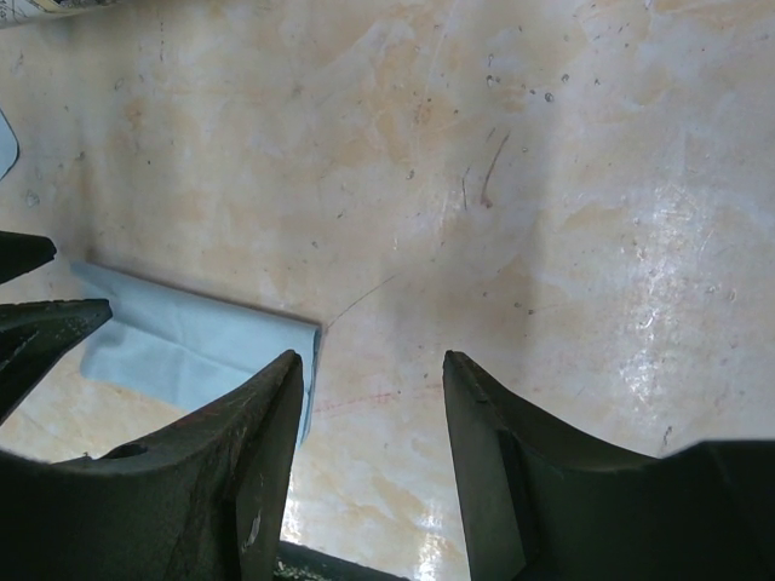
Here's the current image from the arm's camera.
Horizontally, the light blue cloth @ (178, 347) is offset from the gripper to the left.
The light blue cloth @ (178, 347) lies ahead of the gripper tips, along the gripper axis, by 5.1 cm.
